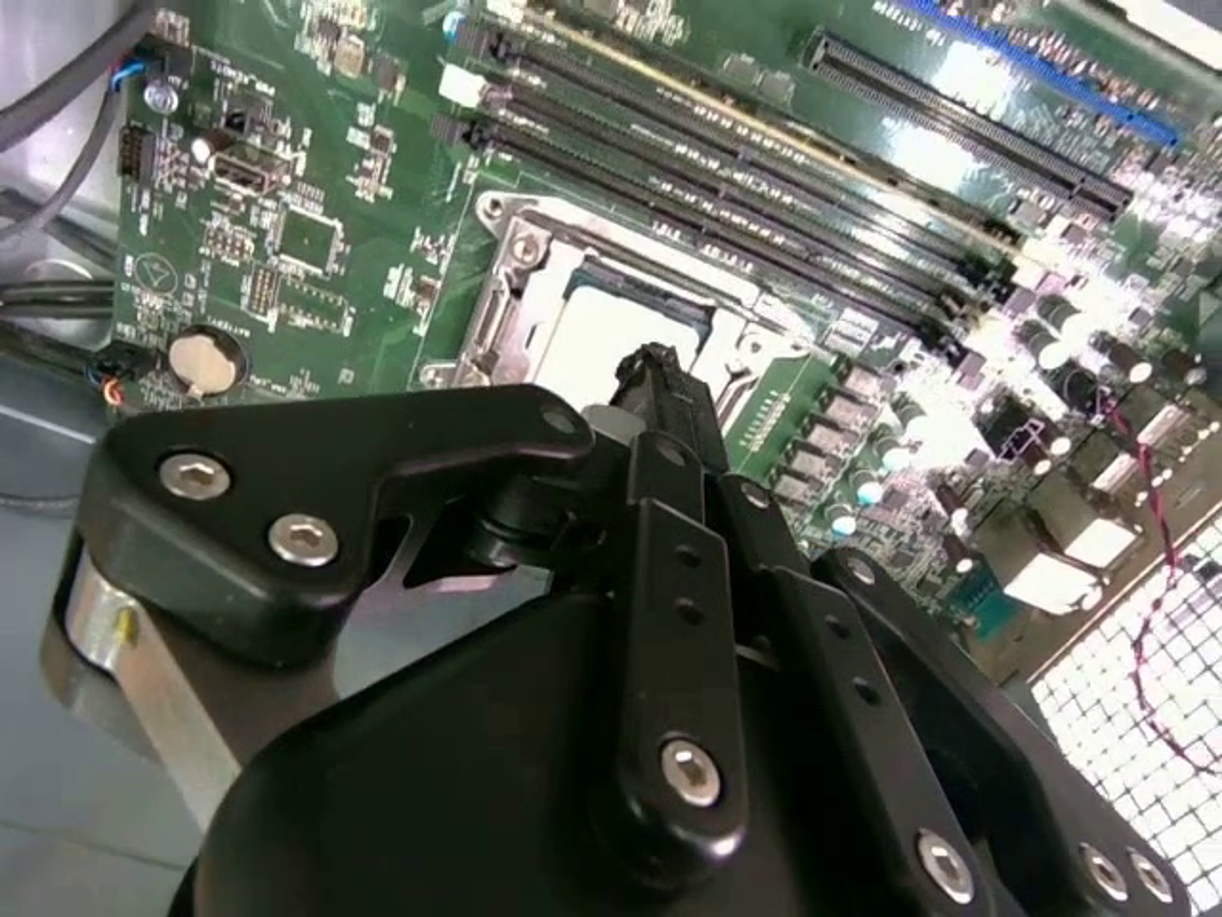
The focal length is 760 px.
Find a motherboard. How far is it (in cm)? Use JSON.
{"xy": [913, 224], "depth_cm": 20.1}
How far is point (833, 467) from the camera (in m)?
0.245
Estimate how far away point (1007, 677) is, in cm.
25.3
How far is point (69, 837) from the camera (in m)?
0.156
